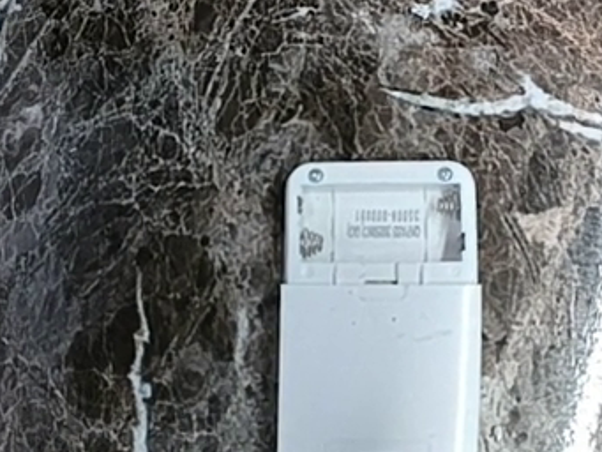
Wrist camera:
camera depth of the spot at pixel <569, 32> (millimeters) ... 179
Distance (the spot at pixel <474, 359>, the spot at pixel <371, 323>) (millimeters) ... 29
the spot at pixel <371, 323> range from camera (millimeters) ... 158
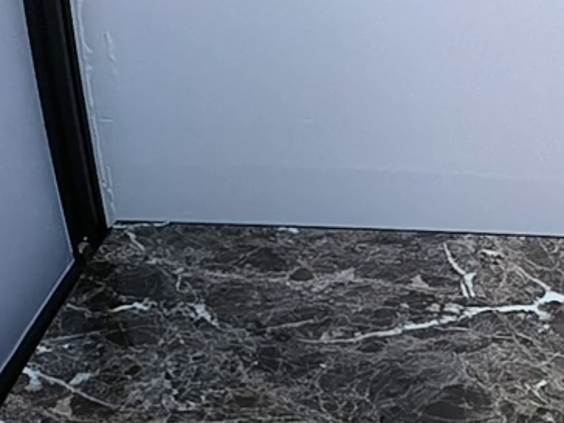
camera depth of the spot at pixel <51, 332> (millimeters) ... 322
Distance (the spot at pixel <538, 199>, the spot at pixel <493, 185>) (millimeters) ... 49
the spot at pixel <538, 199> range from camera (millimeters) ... 453
